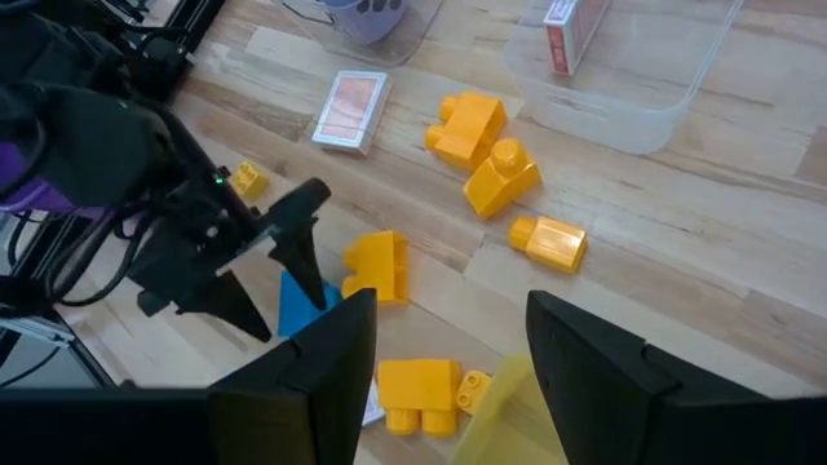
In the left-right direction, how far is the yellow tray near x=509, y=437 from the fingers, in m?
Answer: Right 0.064 meters
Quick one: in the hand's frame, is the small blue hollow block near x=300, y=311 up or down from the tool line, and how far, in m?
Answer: Down 0.150 meters
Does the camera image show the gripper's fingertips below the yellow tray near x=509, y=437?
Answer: Nope
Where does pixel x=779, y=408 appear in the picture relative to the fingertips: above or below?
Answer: Below
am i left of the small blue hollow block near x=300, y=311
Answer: Nope
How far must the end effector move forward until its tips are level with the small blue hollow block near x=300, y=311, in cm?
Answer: 24.6 centimeters
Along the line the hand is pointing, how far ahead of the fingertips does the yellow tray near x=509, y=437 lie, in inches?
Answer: 6.2 inches
